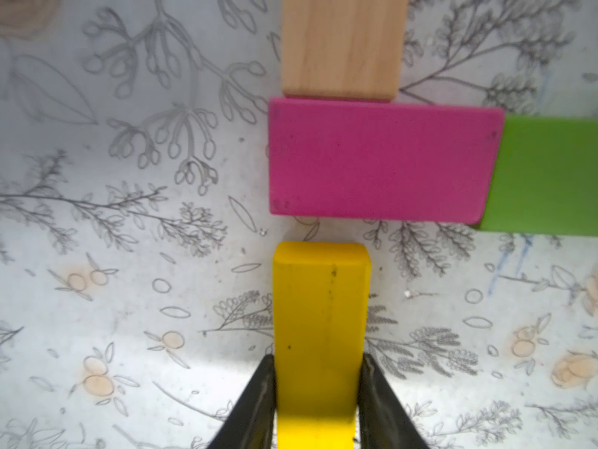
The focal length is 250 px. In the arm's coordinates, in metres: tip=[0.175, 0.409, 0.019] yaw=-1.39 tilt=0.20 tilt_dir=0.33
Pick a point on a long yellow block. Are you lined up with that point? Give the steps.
Long yellow block: pixel (321, 273)
Where the gripper would land: (318, 367)
Gap right in the picture ~ 0.001 m
Gap up in the picture ~ 0.041 m
Picture right, in the arm's axes = (cos(yaw), sin(yaw)) = (cos(-1.39), sin(-1.39)) = (0.180, -0.984)
Picture up, in the arm's axes = (-sin(yaw), cos(yaw)) = (0.984, 0.180)
Move = gap right * picture right + gap up * picture up = 0.001 * (0.180, -0.984) + 0.041 * (0.984, 0.180) = (0.041, 0.006) m
Target = tip + move = (0.175, 0.409) + (0.041, 0.006) = (0.216, 0.415) m
Distance to move = sqrt(0.041**2 + 0.006**2) = 0.041 m
Lined up (within 0.02 m)? 0.041 >= 0.02, so no
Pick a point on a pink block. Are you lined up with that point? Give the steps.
Pink block: pixel (388, 161)
Where the gripper would land: (318, 367)
Gap right in the picture ~ 0.019 m
Gap up in the picture ~ 0.072 m
Picture right, in the arm's axes = (cos(yaw), sin(yaw)) = (cos(-1.39), sin(-1.39)) = (0.180, -0.984)
Picture up, in the arm's axes = (-sin(yaw), cos(yaw)) = (0.984, 0.180)
Move = gap right * picture right + gap up * picture up = 0.019 * (0.180, -0.984) + 0.072 * (0.984, 0.180) = (0.074, -0.006) m
Target = tip + move = (0.175, 0.409) + (0.074, -0.006) = (0.249, 0.403) m
Distance to move = sqrt(0.074**2 + (-0.006)**2) = 0.074 m
Lined up (within 0.02 m)? 0.074 >= 0.02, so no
